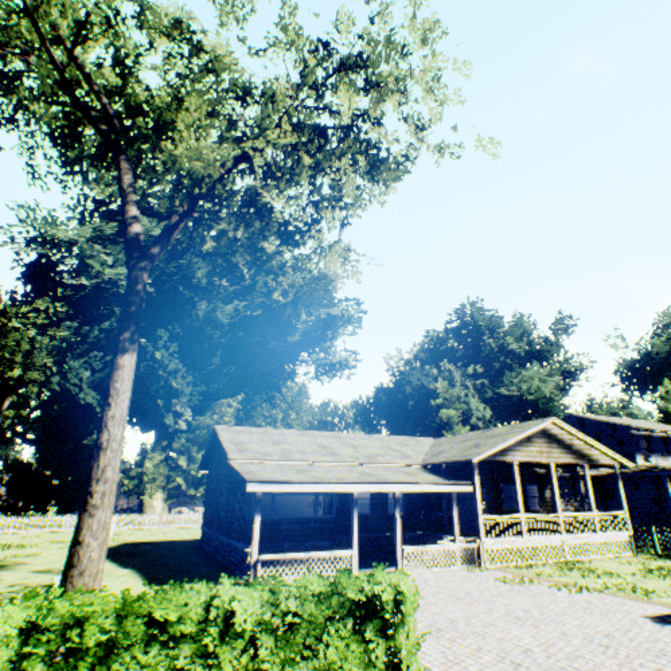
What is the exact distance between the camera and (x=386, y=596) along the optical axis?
6608 mm

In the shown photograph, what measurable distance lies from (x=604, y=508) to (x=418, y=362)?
38979mm

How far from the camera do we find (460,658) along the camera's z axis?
342 inches

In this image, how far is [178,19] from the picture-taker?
1234 cm

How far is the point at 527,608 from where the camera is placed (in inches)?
482

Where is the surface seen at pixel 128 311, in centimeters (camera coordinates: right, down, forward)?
(-498, -60, 1066)

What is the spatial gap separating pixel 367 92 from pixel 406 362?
189 feet

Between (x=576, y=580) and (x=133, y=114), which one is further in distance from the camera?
(x=576, y=580)

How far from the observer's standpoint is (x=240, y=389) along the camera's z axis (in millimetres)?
51991

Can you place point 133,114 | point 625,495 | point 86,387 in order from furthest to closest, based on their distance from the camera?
point 86,387
point 625,495
point 133,114

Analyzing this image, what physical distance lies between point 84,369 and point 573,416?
45740 mm

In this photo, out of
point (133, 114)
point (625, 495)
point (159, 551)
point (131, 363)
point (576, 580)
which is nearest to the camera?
point (131, 363)

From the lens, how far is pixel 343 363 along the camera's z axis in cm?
5473

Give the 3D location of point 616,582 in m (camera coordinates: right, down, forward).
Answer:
(10.12, 8.87, 15.32)

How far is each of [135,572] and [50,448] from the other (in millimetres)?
42641

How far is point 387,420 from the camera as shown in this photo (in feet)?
199

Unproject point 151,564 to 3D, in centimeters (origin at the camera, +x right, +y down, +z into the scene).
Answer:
(-845, 1053, 2078)

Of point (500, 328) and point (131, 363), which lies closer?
point (131, 363)

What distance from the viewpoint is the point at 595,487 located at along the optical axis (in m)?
32.7

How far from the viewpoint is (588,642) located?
9445 mm

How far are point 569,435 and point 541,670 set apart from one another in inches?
696

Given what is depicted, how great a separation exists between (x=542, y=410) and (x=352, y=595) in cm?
5516

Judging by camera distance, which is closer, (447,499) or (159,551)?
(447,499)
